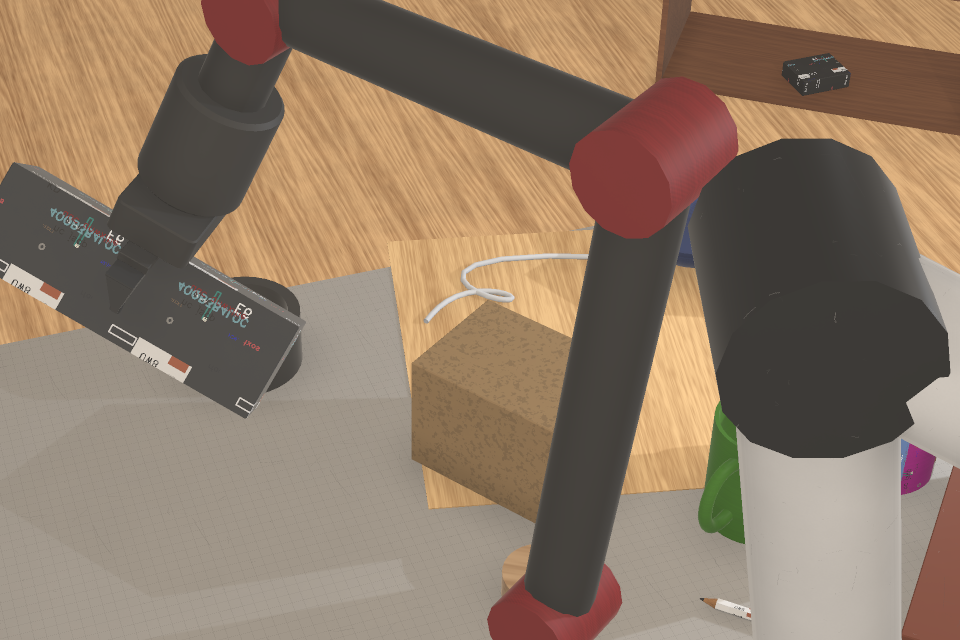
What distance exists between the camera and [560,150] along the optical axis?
899 mm

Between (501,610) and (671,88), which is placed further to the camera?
(501,610)

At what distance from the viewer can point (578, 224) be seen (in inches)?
109.39

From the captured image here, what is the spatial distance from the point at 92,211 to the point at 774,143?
1.883 feet

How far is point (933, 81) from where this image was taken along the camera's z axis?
3123mm

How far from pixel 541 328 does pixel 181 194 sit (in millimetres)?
346

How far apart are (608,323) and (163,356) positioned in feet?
1.214

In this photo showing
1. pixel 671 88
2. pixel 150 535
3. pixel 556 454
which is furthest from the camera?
pixel 150 535

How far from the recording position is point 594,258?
0.917 m

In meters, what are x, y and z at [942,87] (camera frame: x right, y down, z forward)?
(0.798, -0.401, 3.108)

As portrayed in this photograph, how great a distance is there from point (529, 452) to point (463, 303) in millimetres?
273

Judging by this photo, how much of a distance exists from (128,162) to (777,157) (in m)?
2.271

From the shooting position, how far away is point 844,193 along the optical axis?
2.311ft

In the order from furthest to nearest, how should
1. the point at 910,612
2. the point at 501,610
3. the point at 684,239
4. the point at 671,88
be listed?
1. the point at 684,239
2. the point at 910,612
3. the point at 501,610
4. the point at 671,88

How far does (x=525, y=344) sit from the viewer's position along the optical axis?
134.5cm

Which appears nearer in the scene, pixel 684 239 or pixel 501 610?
pixel 501 610

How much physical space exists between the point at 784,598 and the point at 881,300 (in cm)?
18.5

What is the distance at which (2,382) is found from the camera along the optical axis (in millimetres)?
1447

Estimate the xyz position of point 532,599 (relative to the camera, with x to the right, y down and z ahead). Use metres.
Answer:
(0.032, 0.168, 1.086)

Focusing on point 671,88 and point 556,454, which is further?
point 556,454

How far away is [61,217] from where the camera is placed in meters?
1.171

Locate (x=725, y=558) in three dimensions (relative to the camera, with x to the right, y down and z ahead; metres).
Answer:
(0.179, 0.174, 1.312)

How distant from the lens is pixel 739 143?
9.748 ft
